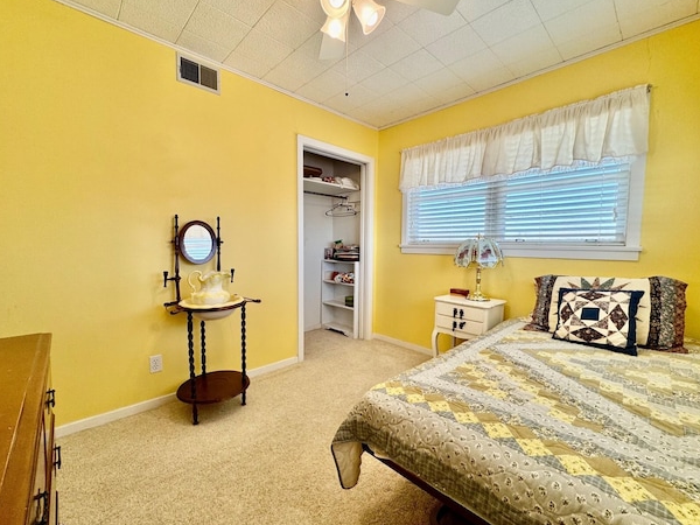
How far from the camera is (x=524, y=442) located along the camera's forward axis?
888mm

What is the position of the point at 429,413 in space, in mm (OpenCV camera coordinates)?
(274, 524, 1040)

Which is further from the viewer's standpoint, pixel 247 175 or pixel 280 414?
pixel 247 175

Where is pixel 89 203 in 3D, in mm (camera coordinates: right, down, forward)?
(-1626, -365, 1826)

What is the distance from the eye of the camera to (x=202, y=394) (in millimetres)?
2015

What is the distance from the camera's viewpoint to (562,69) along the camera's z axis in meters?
2.33

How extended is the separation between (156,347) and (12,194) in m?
1.21

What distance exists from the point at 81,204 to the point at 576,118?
11.1 ft

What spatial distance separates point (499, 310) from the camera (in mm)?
2629

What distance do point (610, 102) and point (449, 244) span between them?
1.52 m

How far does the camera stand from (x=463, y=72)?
243cm

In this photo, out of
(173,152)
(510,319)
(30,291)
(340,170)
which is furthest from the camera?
(340,170)

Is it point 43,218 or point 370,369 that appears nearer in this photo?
point 43,218

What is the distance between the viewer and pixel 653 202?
1996mm

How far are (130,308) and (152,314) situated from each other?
0.14m

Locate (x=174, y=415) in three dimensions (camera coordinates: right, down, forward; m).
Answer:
(-1.22, 1.06, 2.03)

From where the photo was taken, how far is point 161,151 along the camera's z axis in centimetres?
209

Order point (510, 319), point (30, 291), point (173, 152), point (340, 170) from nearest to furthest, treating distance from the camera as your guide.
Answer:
point (30, 291) < point (173, 152) < point (510, 319) < point (340, 170)

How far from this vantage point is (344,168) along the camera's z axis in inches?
164

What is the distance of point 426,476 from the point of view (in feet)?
3.14

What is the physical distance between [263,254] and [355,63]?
171cm

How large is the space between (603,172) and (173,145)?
3.09 meters
